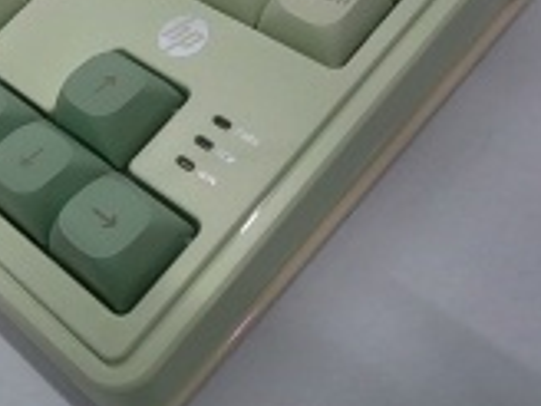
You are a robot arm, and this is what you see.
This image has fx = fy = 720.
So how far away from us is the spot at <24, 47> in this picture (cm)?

~13.8 cm

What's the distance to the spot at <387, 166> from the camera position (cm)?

~14.6 cm

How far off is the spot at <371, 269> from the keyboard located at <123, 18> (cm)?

~6.8 cm

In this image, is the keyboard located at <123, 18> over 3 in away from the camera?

yes

